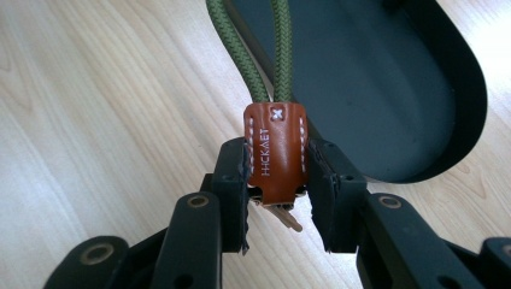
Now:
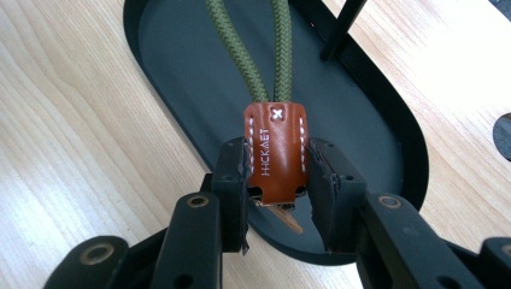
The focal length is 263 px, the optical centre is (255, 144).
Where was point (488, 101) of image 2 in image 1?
out of view
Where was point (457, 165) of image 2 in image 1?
[504, 116]
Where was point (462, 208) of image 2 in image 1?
[506, 155]
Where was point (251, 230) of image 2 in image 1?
hidden
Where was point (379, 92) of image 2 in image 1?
[440, 39]
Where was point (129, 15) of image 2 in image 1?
out of view
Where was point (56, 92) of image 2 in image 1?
[130, 13]
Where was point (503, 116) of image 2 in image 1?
out of view
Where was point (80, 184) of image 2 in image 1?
[151, 101]
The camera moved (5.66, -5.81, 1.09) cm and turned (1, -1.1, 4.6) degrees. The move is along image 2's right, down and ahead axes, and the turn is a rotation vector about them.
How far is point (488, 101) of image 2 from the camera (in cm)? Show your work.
In image 1: out of view, so can't triangulate
Depth by eye ≈ 23.5 cm
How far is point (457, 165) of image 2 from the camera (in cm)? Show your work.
In image 1: (504, 116)
Lens distortion: small
Without the rotation = (504, 116) rotated by (-1, 1.1, -4.6) degrees = (510, 100)
Parallax in y = 100 - 165 = -65 px
Pixels from centre = 100 - 144 = -44 px
Depth = (focal length · move down - pixels from centre · move ahead) / parallax = (263 · (-5.81) - (-44) · 1.09) / (-65) = (-1528.03 - (-47.96)) / (-65) = -1480.07 / (-65) = 22.8 cm
